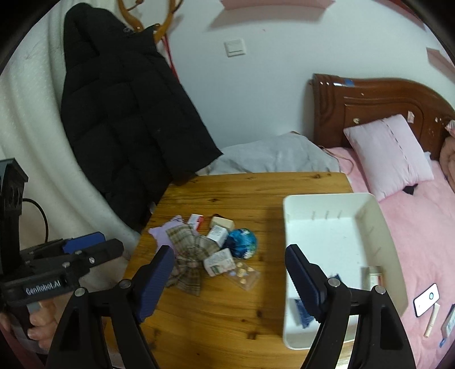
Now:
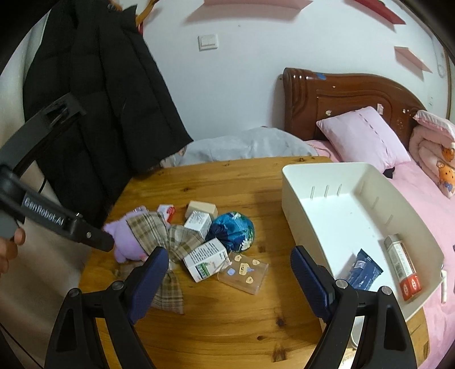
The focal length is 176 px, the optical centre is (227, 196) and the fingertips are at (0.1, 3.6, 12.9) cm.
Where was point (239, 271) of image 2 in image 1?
[238, 274]
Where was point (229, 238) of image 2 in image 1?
[237, 249]
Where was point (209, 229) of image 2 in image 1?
[225, 239]
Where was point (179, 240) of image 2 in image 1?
[202, 247]
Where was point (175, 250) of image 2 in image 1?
[199, 254]
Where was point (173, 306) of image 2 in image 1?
[193, 291]
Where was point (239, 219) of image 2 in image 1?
[246, 236]
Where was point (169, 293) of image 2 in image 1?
[191, 281]
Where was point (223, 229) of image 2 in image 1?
[234, 242]
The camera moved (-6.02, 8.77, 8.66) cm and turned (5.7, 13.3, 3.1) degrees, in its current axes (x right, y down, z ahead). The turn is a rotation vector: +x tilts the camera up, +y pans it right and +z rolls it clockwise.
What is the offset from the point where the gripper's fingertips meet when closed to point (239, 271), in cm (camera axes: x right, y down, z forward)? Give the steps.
Match in image 1: (238, 274)
Lens distortion: small
Without the rotation = (238, 274) rotated by (-5.7, -13.3, -3.1) degrees = (201, 297)
Disparity in x = 201 − 239 = -38 px
Pixels from centre = 201 − 227 = -26 px
Depth = (focal length × move right − pixels from centre × move ahead) / disparity = (176 × (-6.02) − (-26) × 8.66) / (-38) = (-1059.52 − (-225.16)) / (-38) = -834.36 / (-38) = 22.0 cm
Right of the camera ≈ 1.6 cm
Down from the camera ≈ 10.1 cm
Offset = (right, down, depth) − fingertips = (1.6, 10.1, 22.0) − (0.1, 3.6, 12.9) = (1.5, 6.5, 9.1) cm
Would closing now pinch that exact spot? no
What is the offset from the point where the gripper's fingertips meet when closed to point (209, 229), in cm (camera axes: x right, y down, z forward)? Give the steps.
Match in image 1: (225, 239)
Lens distortion: small
Without the rotation = (225, 239) rotated by (-5.7, -13.3, -3.1) degrees = (186, 261)
Disparity in y = 261 − 229 = 32 px
Pixels from centre = 261 − 196 = 65 px
Depth = (focal length × move down − pixels from centre × move ahead) / disparity = (176 × 8.77 − 65 × 8.66) / 32 = (1543.52 − 562.9) / 32 = 980.62 / 32 = 30.6 cm
Right of the camera = (x − centre x) × depth / focal length = (209 − 227) × 30.6 / 176 = -3.1 cm
Down from the camera = (y − centre y) × depth / focal length = (229 − 196) × 30.6 / 176 = 5.7 cm
Offset = (right, down, depth) − fingertips = (-3.1, 5.7, 30.6) − (0.1, 3.6, 12.9) = (-3.2, 2.1, 17.7) cm
Would closing now pinch that exact spot? no
